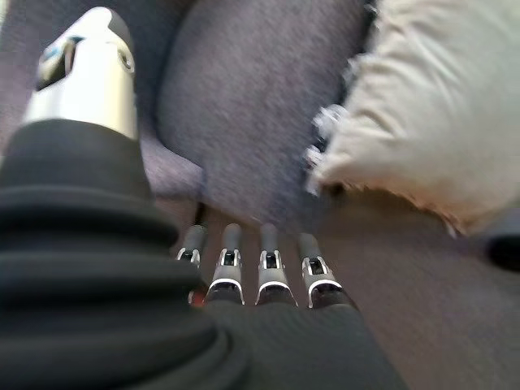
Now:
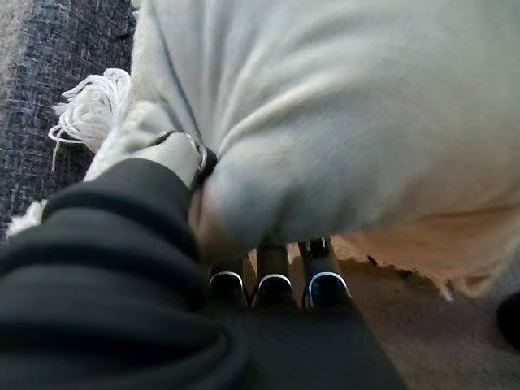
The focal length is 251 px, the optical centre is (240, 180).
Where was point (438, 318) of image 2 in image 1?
[426, 250]
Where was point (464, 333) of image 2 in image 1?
[438, 261]
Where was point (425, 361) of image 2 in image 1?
[409, 270]
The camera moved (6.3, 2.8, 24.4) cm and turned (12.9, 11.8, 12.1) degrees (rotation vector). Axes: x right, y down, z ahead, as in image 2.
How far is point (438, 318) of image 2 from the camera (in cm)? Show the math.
Match in image 1: (426, 250)
Lens distortion: too large to triangulate
Estimated depth ≈ 30.5 cm
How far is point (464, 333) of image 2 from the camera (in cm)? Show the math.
Match in image 1: (438, 261)
Lens distortion: too large to triangulate
Estimated depth ≈ 28.9 cm
